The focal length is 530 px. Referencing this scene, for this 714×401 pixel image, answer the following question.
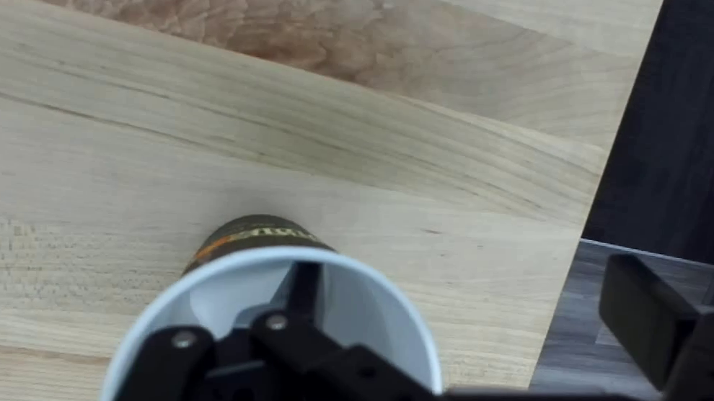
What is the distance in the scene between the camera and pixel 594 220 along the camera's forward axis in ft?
4.221

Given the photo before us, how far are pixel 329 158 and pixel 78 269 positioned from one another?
116 mm

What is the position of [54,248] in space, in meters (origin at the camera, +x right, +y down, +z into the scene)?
(-0.125, 0.020, 0.220)

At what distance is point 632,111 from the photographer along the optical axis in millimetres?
1239

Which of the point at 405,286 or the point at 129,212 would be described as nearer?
the point at 129,212

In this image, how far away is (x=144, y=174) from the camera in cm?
22.1

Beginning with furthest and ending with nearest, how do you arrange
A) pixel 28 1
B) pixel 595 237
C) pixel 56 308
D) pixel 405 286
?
pixel 595 237
pixel 405 286
pixel 56 308
pixel 28 1

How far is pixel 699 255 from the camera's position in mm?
1383

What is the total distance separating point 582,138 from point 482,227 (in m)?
0.065

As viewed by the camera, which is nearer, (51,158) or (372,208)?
(51,158)

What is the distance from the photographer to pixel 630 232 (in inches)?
51.85

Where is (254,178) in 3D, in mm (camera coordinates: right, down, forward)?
(-45, -10, 231)

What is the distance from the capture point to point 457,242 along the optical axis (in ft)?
0.850

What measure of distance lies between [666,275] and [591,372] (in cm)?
32.6

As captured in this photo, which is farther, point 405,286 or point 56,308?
point 405,286

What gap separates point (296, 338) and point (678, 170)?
1.446m

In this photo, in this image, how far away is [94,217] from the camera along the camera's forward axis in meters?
0.221

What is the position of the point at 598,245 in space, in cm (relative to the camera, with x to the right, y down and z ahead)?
(60.2, 11.3, 130.3)

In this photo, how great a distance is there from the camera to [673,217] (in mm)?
1333

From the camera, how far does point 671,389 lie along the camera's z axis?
3.43 inches

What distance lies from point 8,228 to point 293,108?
125 millimetres

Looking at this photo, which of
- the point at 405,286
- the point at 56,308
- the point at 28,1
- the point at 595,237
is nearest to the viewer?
the point at 28,1

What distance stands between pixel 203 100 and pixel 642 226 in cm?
135.5
